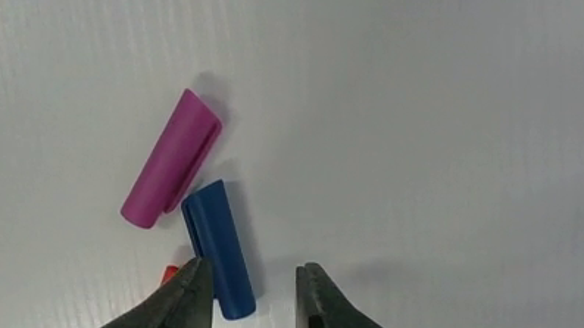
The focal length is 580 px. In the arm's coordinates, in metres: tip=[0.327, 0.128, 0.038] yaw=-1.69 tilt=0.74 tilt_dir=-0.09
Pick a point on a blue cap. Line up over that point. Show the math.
Blue cap: at (208, 214)
Spot straight below the gripper: (268, 242)
Gap right in the picture ≈ -0.017 m
Gap up in the picture ≈ 0.010 m
Picture right, in the arm's axes = (cos(yaw), sin(yaw)) = (cos(-1.69), sin(-1.69)) = (-0.119, -0.993)
Picture up, in the arm's axes = (-sin(yaw), cos(yaw)) = (0.993, -0.119)
Move = gap right × picture right + gap up × picture up = -0.017 × (-0.119, -0.993) + 0.010 × (0.993, -0.119) = (0.012, 0.016) m
Target = tip + move = (0.327, 0.128) + (0.012, 0.016) = (0.339, 0.144) m
Length of the move = √(0.012² + 0.016²) = 0.02000 m
Lined up already (within 0.02 m)? 0.02000 ≥ 0.02, so no
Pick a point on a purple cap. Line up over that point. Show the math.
Purple cap: at (191, 131)
Spot straight below the gripper: (268, 242)
Gap right in the picture ≈ -0.022 m
Gap up in the picture ≈ 0.034 m
Picture right, in the arm's axes = (cos(yaw), sin(yaw)) = (cos(-1.69), sin(-1.69)) = (-0.119, -0.993)
Picture up, in the arm's axes = (-sin(yaw), cos(yaw)) = (0.993, -0.119)
Move = gap right × picture right + gap up × picture up = -0.022 × (-0.119, -0.993) + 0.034 × (0.993, -0.119) = (0.036, 0.018) m
Target = tip + move = (0.327, 0.128) + (0.036, 0.018) = (0.363, 0.146) m
Length of the move = √(0.036² + 0.018²) = 0.040 m
Lined up already (within 0.02 m)? 0.040 ≥ 0.02, so no
